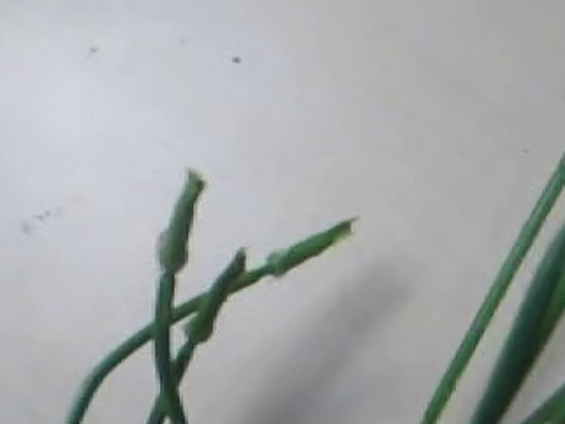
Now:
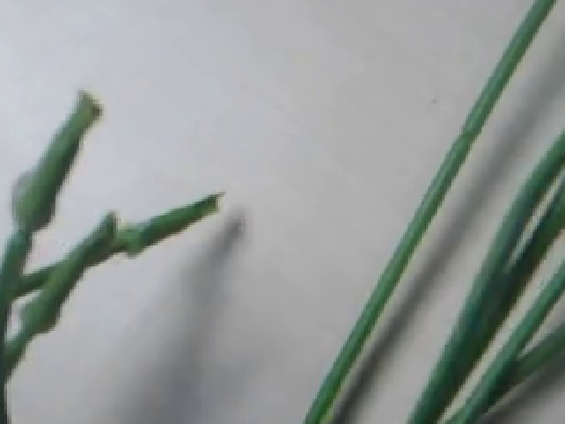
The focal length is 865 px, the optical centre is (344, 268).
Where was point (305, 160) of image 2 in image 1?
[420, 201]
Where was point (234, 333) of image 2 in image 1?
[366, 340]
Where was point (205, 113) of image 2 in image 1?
[338, 164]
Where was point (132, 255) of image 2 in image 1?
[278, 277]
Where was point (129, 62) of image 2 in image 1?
[276, 124]
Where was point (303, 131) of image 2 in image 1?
[418, 177]
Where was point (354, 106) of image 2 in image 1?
[459, 156]
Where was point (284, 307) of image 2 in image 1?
[406, 319]
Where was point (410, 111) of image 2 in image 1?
[506, 159]
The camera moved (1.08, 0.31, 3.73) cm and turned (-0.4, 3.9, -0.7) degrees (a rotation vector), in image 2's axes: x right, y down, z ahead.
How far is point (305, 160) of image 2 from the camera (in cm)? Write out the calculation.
Same point in image 1: (420, 201)
Lens distortion: small
Corrected for the turn = (420, 201) rotated by (0.4, -3.9, 0.7) degrees = (362, 196)
Parallax in x = 362 − 305 = 57 px
Pixels from centre = 362 − 344 = 18 px
Depth = (focal length × move right − pixels from centre × move ahead) / parallax = (865 × 1.08 − 18 × 3.73) / 57 = (934.2 − 67.14) / 57 = 867.06 / 57 = 15.2 cm
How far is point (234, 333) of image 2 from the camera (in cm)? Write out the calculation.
Same point in image 1: (366, 340)
Lens distortion: small
Corrected for the turn = (366, 340) rotated by (0.4, -3.9, 0.7) degrees = (306, 334)
Parallax in x = 306 − 234 = 72 px
Pixels from centre = 306 − 344 = -38 px
Depth = (focal length × move right − pixels from centre × move ahead) / parallax = (865 × 1.08 − (-38) × 3.73) / 72 = (934.2 − (-141.74)) / 72 = 1075.94 / 72 = 14.9 cm
